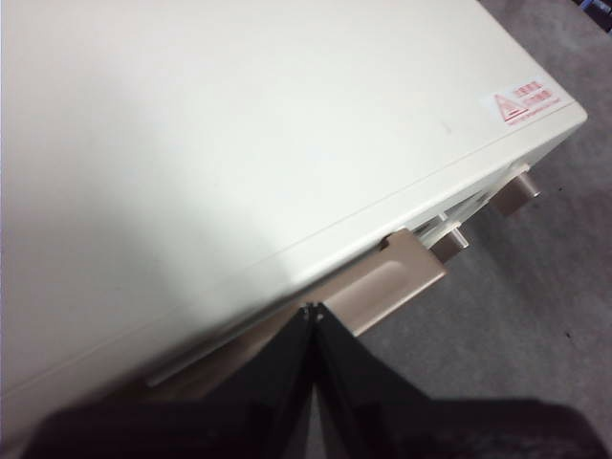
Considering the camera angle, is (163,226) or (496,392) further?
(496,392)

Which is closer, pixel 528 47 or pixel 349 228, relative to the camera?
pixel 349 228

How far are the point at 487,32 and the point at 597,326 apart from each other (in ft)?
1.106

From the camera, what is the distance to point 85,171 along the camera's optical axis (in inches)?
5.99

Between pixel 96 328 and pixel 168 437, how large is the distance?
9.2 centimetres

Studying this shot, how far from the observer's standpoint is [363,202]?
0.180 m

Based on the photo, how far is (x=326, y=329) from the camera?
0.109 meters

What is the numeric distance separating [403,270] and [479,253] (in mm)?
293

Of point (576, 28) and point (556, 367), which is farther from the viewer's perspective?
point (576, 28)

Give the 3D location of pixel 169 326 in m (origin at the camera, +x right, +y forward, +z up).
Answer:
(-0.045, 0.137, -0.030)

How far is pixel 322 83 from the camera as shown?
0.205m

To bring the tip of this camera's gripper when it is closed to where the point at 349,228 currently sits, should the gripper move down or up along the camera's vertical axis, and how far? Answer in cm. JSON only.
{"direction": "up", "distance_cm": 2.8}

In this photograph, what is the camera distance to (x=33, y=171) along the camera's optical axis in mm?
147

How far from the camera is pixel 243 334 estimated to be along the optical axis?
153 mm

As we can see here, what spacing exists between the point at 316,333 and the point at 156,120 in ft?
0.363

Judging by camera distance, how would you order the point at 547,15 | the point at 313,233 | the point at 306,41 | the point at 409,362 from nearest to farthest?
the point at 313,233 → the point at 306,41 → the point at 409,362 → the point at 547,15

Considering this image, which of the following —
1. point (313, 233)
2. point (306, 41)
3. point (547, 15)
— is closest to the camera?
point (313, 233)

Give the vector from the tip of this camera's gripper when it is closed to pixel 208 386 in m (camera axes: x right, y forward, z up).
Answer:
(-0.034, 0.007, -0.023)

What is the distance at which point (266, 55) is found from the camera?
203 millimetres

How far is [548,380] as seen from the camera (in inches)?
15.72

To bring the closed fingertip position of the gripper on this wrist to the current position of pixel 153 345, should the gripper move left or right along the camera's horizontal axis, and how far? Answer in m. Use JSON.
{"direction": "left", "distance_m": 0.049}

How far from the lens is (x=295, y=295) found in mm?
164

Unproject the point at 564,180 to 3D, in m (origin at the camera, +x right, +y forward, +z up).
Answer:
(0.307, 0.534, 0.061)

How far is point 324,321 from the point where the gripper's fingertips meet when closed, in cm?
1.9

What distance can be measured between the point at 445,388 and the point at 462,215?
15.9 cm

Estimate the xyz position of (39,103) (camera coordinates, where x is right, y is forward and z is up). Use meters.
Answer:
(-0.100, 0.159, 0.046)

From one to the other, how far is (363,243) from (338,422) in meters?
0.094
